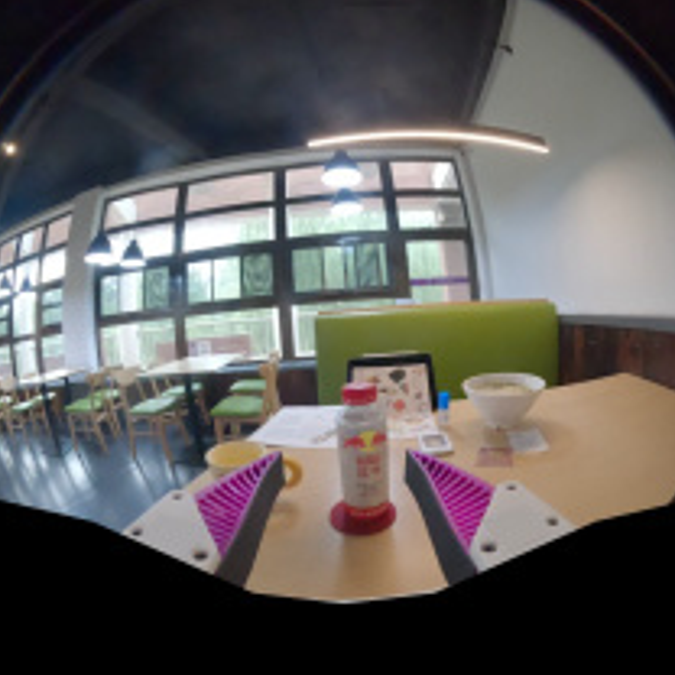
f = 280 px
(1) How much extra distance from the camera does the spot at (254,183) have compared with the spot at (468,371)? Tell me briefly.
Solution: 1.69 m more distance.
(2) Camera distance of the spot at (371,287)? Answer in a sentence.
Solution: It's 2.99 m away.
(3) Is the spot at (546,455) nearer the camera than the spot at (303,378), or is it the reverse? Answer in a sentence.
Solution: The spot at (546,455) is closest.
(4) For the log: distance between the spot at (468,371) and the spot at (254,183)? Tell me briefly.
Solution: Just about 3.07 m.
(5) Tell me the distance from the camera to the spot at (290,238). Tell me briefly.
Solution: 2.96 m, roughly.
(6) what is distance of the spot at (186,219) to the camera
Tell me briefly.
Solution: Somewhere near 2.93 m.
